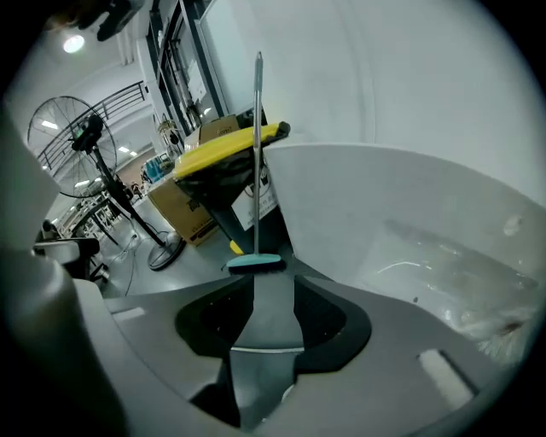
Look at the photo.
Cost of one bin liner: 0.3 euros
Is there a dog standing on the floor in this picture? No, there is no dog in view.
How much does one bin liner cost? 0.3 euros
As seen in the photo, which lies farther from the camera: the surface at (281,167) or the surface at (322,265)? The surface at (322,265).
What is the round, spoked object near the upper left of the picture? It is a bicycle wheel.
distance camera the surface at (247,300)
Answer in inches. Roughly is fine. 4 in.
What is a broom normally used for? It is normally used for sweeping dirt and debris off floors.
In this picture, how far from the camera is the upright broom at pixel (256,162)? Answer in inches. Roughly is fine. 14 in.
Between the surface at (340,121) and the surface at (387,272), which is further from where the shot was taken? The surface at (340,121).
